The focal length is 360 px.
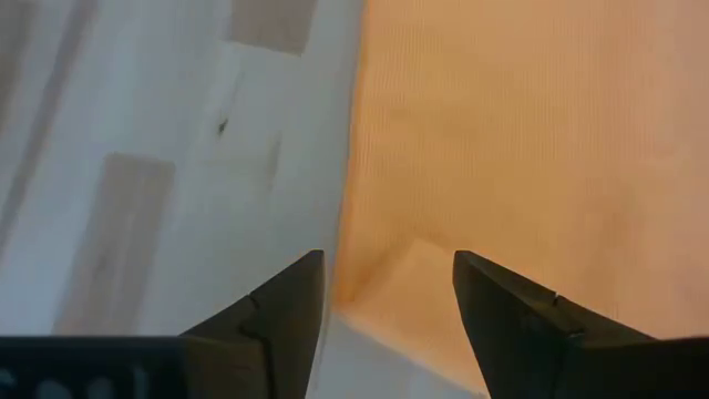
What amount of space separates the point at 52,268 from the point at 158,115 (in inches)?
3.76

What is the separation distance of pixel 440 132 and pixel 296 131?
78 millimetres

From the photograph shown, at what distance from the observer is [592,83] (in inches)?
7.86

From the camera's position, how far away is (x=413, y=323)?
0.181 meters

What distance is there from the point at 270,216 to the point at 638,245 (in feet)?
0.636

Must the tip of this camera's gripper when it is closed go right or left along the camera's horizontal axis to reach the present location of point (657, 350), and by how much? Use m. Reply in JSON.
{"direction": "right", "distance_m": 0.025}

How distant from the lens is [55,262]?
0.602 feet

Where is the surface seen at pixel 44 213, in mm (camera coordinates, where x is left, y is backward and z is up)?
(164, -187, -6)

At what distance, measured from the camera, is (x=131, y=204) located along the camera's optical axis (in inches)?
7.40

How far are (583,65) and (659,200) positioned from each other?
0.275 ft

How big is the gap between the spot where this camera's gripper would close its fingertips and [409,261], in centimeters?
7.8

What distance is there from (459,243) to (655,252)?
0.104m

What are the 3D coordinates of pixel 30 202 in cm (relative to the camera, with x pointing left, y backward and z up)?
(17.2, -18.8, 0.0)

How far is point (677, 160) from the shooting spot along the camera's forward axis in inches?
7.62

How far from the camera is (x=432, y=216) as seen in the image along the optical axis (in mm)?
188

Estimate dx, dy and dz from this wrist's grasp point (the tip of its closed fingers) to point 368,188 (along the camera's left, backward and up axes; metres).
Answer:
(0.004, -0.080, 0.025)

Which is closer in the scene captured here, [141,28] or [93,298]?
[93,298]

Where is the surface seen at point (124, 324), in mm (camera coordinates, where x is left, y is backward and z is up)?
(117, -179, -62)

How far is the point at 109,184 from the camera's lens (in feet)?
0.621

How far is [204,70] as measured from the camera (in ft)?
0.653

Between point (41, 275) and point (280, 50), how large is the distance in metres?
0.172

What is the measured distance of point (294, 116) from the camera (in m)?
0.195

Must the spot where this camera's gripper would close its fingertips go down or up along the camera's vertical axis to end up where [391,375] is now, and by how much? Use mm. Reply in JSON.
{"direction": "down", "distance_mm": 67}
